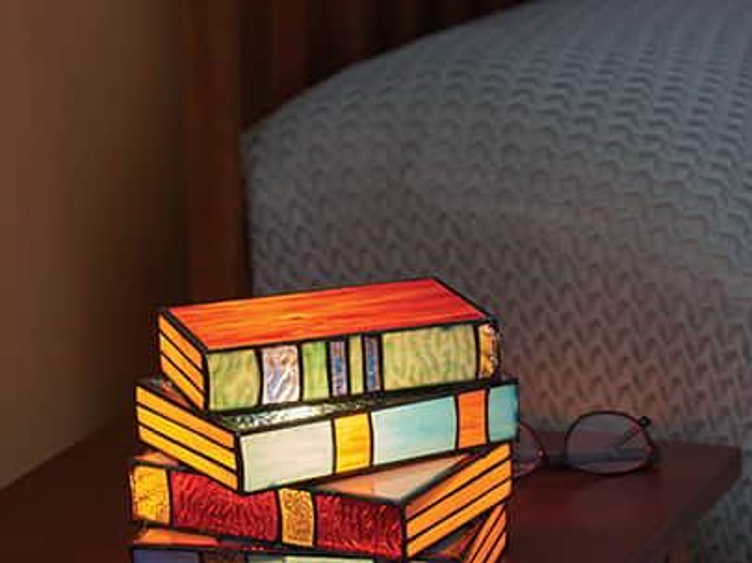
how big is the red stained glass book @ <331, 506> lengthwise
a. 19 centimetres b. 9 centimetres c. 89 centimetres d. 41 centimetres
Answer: a
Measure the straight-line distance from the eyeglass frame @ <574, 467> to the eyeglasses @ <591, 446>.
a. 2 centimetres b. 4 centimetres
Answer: a
